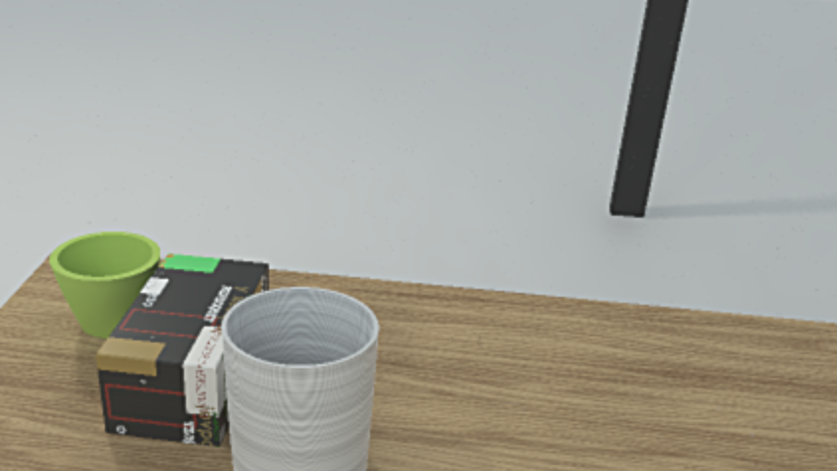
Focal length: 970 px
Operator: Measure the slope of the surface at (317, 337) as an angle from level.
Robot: Approximately 88°.
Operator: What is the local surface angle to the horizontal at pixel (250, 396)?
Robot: Approximately 88°.
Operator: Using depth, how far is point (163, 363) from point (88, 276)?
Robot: Approximately 15.7 centimetres.
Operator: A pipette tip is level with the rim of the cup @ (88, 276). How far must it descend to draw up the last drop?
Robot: Approximately 4.1 centimetres.
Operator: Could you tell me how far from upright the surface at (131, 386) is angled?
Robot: Approximately 0°.
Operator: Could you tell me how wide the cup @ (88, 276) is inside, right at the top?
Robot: Approximately 5.7 centimetres.
